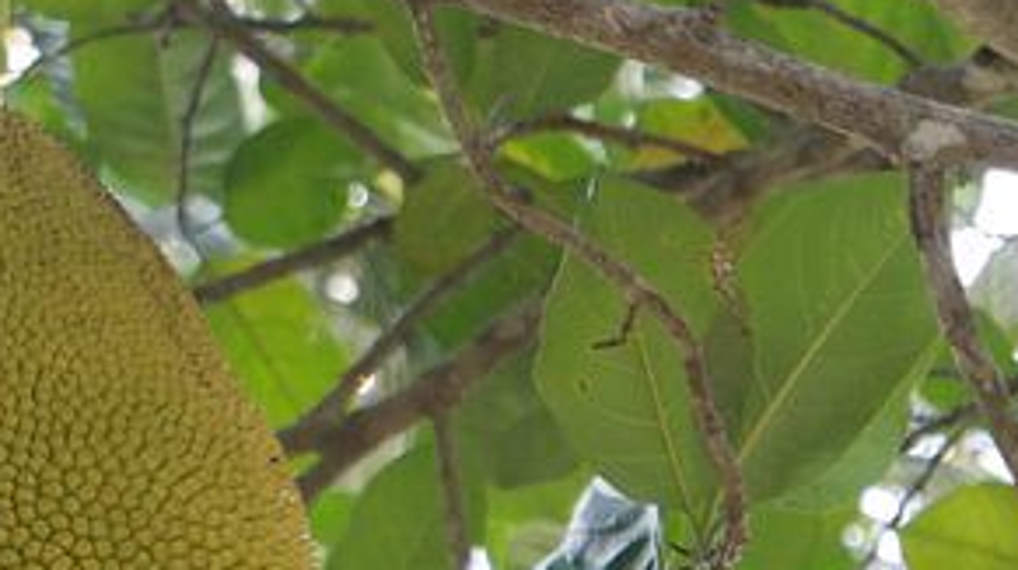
- the small twig @ (613,271) measured width: 0.01 m.
- the small twig @ (613,271) depth value: 1.41 m.
- approx. length of the small twig @ (613,271): 0.23 m.
